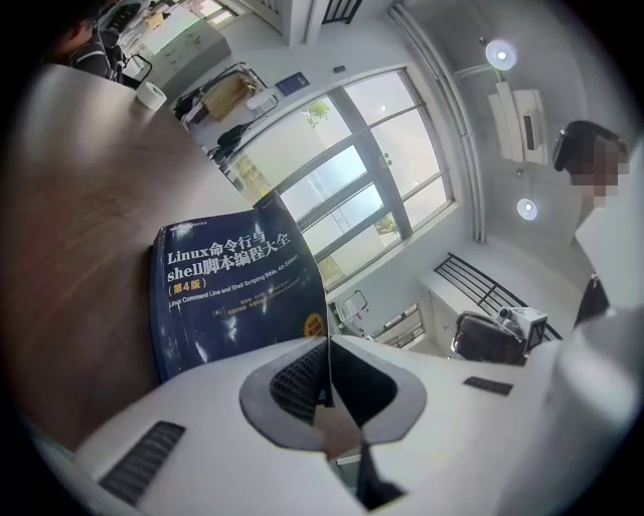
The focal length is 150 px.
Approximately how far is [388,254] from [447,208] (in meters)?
2.15

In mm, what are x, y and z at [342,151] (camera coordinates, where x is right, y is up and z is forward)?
(308, 2002, 2435)

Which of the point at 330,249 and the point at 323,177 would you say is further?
the point at 330,249

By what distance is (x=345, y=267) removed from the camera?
3.62m

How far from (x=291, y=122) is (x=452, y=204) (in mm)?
4298

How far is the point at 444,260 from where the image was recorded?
151.64 inches

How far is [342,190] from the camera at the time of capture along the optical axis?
9.097 feet

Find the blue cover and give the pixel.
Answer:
(236, 293)

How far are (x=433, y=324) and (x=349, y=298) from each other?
13.849 feet

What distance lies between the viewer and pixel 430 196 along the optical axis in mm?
3217

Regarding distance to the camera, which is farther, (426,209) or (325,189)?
(426,209)

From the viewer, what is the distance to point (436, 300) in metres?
3.98

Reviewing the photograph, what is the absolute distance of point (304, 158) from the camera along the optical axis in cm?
238.6

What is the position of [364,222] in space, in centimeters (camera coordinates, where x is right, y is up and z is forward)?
(83.6, 82.6, 315.5)

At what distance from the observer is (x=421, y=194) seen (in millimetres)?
3138

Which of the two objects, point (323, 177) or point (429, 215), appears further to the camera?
point (429, 215)

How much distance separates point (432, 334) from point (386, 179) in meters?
6.11

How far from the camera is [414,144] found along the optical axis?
2.57m
